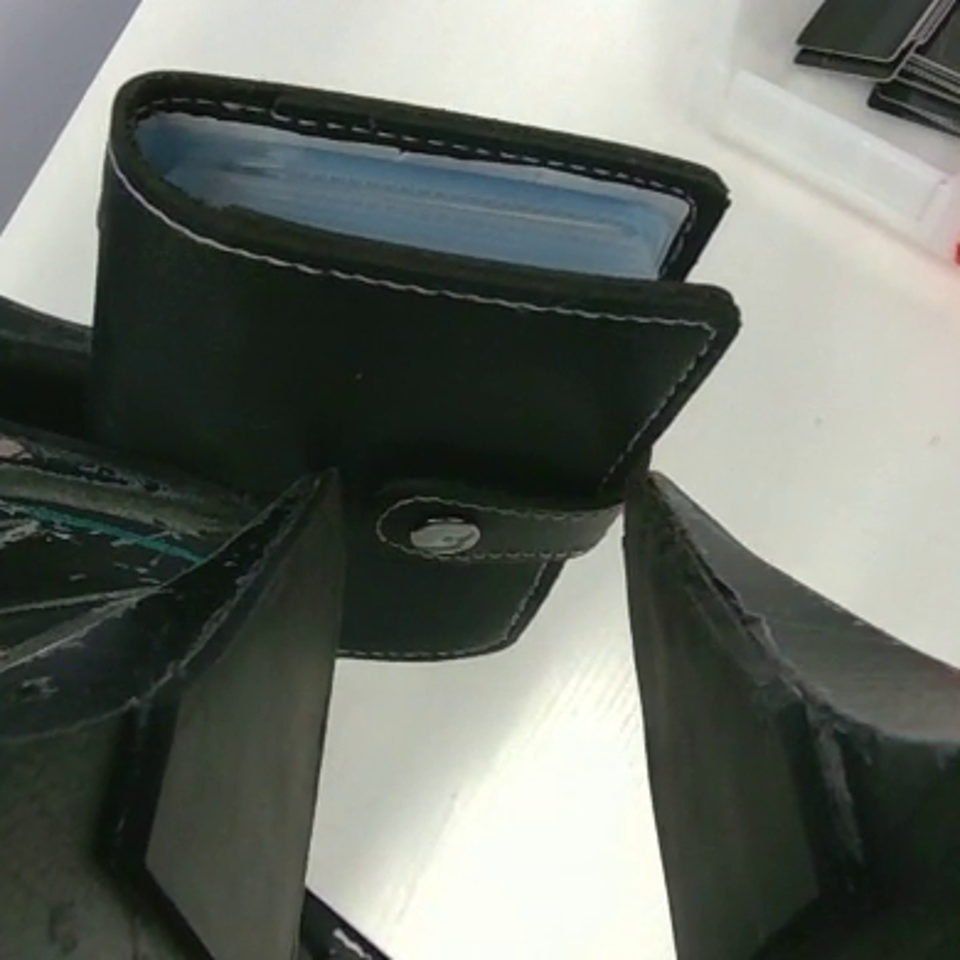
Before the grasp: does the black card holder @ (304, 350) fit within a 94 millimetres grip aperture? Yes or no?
yes
